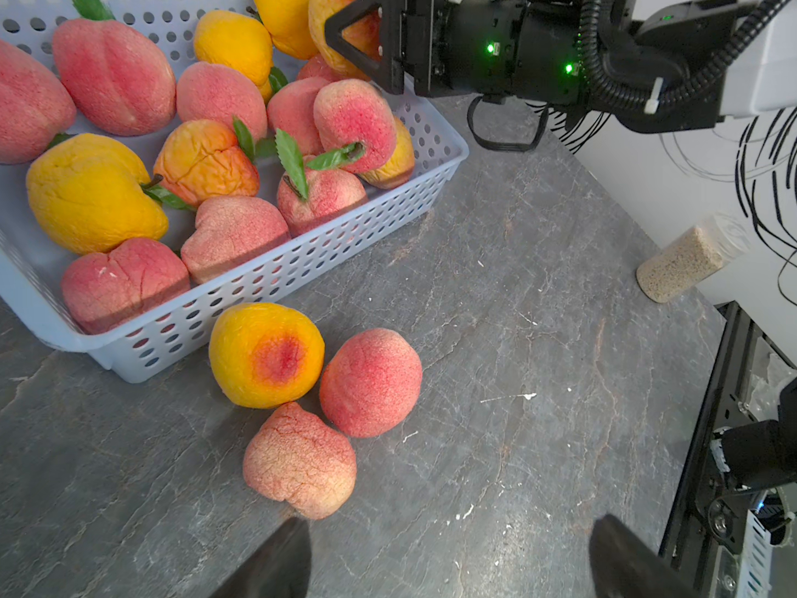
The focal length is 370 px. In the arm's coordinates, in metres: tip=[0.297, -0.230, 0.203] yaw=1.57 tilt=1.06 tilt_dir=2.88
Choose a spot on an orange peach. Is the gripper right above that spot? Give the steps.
Orange peach: at (300, 460)
Going straight down, the gripper lands at: (329, 547)
Error right in the picture ~ -0.031 m
Error up in the picture ~ 0.040 m
Picture right, in the arm's axes = (cos(yaw), sin(yaw)) = (cos(1.57), sin(1.57)) = (0.001, 1.000)
Picture up, in the arm's axes = (-sin(yaw), cos(yaw)) = (-1.000, 0.001)
Move = error right * picture right + error up * picture up = -0.031 * (0.001, 1.000) + 0.040 * (-1.000, 0.001) = (-0.040, -0.031) m
Target = tip + move = (0.297, -0.230) + (-0.040, -0.031) = (0.257, -0.261) m
Length of the move = sqrt((-0.040)**2 + (-0.031)**2) = 0.051 m
Lined up (within 0.02 m)? 0.051 >= 0.02, so no
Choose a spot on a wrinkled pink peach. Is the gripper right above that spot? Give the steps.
Wrinkled pink peach: at (242, 227)
Going straight down, the gripper lands at: (329, 547)
Error right in the picture ~ -0.096 m
Error up in the picture ~ 0.176 m
Picture right, in the arm's axes = (cos(yaw), sin(yaw)) = (cos(1.57), sin(1.57)) = (0.001, 1.000)
Picture up, in the arm's axes = (-sin(yaw), cos(yaw)) = (-1.000, 0.001)
Move = error right * picture right + error up * picture up = -0.096 * (0.001, 1.000) + 0.176 * (-1.000, 0.001) = (-0.176, -0.096) m
Target = tip + move = (0.297, -0.230) + (-0.176, -0.096) = (0.121, -0.326) m
Length of the move = sqrt((-0.176)**2 + (-0.096)**2) = 0.200 m
Lined up (within 0.02 m)? 0.200 >= 0.02, so no
